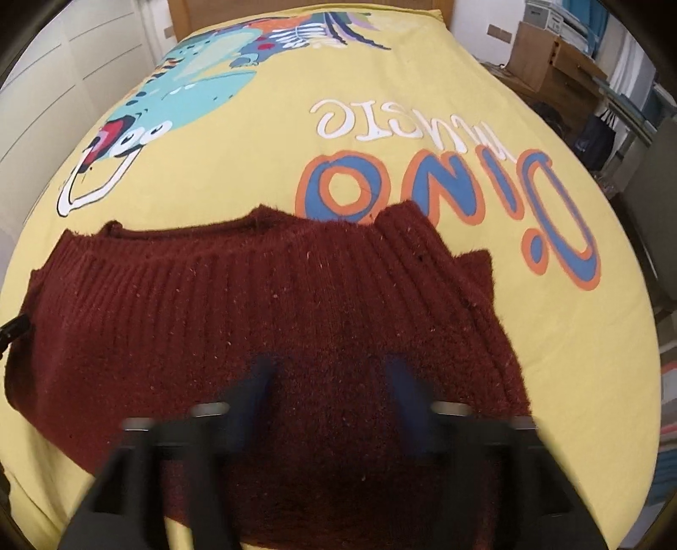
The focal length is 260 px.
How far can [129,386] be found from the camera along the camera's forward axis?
0.115 m

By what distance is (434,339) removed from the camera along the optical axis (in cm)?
12.4

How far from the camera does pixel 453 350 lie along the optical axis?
4.74 inches

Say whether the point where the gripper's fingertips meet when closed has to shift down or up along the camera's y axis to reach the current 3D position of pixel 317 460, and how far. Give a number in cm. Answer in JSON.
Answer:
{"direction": "down", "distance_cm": 3.9}

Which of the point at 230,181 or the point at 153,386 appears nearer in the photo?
the point at 153,386

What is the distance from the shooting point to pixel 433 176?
0.748 feet

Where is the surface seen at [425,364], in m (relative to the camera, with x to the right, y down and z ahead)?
(0.045, 0.036, 0.119)

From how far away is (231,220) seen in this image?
0.689 feet

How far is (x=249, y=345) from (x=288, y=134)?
25.5 cm

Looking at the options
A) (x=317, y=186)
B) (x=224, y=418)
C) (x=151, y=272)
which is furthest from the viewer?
(x=317, y=186)

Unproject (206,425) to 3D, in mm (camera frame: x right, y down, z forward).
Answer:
(-38, 41, 64)

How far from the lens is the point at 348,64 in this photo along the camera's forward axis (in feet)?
1.359

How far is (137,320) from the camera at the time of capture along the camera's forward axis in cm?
13.5

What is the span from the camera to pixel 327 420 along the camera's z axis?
10.8 centimetres

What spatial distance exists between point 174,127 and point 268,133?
0.699 feet

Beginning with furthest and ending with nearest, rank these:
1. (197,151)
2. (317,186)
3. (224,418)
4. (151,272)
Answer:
(197,151) → (317,186) → (151,272) → (224,418)

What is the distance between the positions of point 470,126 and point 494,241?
235 millimetres

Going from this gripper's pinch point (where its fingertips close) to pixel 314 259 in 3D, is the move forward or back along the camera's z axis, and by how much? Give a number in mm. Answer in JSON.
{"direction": "forward", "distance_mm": 27}

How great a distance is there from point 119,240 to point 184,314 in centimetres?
14.9

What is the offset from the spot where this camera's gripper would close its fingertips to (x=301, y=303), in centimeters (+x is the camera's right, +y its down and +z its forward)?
(-1.9, -2.9, 1.3)

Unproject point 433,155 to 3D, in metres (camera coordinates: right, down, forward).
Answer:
(0.108, -0.146, 0.243)

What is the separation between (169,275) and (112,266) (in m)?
0.084

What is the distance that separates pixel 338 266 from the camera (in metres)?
0.153

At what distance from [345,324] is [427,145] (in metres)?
0.243

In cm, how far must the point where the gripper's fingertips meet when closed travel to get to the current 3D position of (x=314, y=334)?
1.8

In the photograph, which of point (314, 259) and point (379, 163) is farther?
point (379, 163)

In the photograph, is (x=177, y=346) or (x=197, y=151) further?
(x=197, y=151)
